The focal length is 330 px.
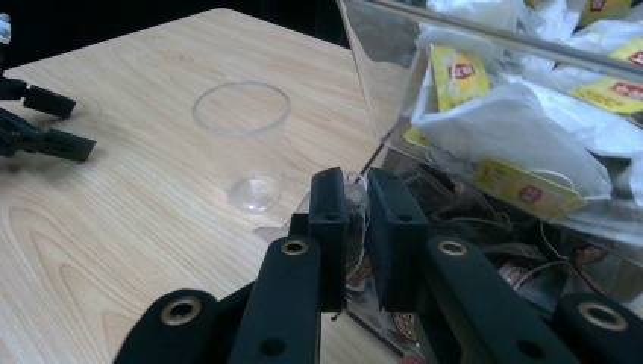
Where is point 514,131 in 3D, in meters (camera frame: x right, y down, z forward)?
(0.057, -0.015, 0.095)

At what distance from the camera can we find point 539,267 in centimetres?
15.6

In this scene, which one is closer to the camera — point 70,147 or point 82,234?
point 82,234

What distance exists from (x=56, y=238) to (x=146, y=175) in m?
0.087

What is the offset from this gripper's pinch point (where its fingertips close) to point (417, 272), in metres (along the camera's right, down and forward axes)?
(0.014, 0.013, -0.034)

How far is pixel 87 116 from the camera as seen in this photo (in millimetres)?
380

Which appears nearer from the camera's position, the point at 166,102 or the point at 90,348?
the point at 90,348

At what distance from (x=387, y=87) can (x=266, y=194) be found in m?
0.179

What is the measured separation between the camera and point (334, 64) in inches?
19.75

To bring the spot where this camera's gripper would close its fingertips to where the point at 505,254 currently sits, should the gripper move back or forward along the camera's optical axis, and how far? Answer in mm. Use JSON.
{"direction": "forward", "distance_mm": 52}

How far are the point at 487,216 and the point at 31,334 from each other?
0.285m

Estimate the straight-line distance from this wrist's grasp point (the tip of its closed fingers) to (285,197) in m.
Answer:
0.195

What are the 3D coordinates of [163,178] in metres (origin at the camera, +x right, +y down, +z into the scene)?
(-0.150, -0.004, 0.313)

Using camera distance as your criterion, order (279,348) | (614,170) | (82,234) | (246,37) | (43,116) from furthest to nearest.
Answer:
(246,37), (43,116), (82,234), (614,170), (279,348)

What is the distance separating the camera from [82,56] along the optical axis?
0.484 meters

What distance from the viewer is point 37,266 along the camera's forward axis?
9.50 inches

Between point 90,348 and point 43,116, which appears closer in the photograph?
point 90,348

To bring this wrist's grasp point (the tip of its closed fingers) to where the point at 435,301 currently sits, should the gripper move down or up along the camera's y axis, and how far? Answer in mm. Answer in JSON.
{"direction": "down", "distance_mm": 17}

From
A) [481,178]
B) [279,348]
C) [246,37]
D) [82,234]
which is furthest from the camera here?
[246,37]

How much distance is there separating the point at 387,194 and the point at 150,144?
1.071 feet

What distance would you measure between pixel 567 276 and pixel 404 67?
0.126 meters

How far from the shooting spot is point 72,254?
0.819ft

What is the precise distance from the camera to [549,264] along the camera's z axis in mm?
154

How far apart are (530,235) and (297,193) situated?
18.9cm

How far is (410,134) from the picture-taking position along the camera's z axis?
0.136 meters

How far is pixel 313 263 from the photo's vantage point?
6.9 centimetres

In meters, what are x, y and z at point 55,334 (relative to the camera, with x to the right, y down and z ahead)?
(-0.169, 0.097, 0.208)
